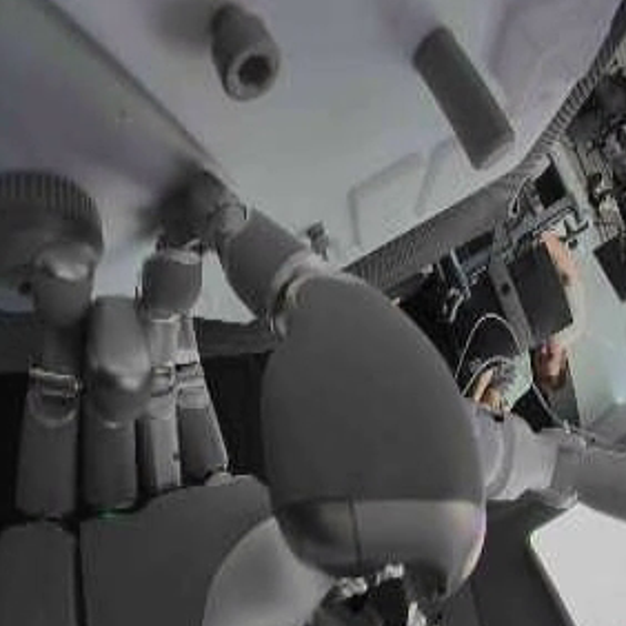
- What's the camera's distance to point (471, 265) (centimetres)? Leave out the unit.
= 132.9
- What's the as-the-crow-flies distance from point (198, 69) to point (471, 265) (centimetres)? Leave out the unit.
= 149.3
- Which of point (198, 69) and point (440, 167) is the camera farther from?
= point (440, 167)
